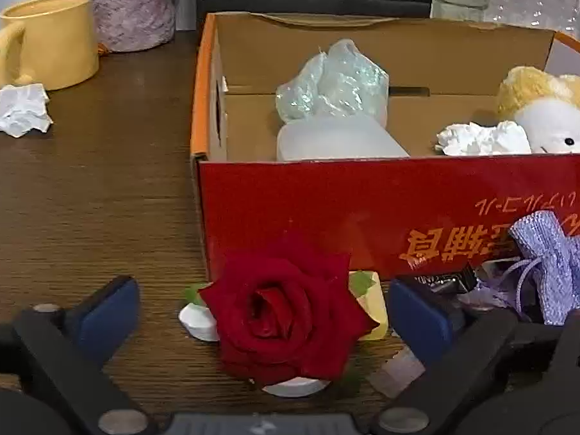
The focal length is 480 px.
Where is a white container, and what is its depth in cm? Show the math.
Pixel: (338, 139)
Endpoints: (277, 139), (390, 135)
Span in pixels = √((390 - 277)² + (139 - 135)²) = 113 px
Physical span ≈ 6.5 cm
Distance from the camera = focal length · physical span / span in pixels = 480 · 6.5 / 113 = 27.6 cm
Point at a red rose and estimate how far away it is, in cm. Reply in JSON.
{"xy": [284, 312], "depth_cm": 15.1}
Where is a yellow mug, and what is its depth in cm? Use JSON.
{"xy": [43, 50], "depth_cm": 39.9}
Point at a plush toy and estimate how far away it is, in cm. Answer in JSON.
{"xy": [556, 114], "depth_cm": 27.5}
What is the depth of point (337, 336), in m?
0.15
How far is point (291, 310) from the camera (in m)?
0.15
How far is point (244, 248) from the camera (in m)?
0.20
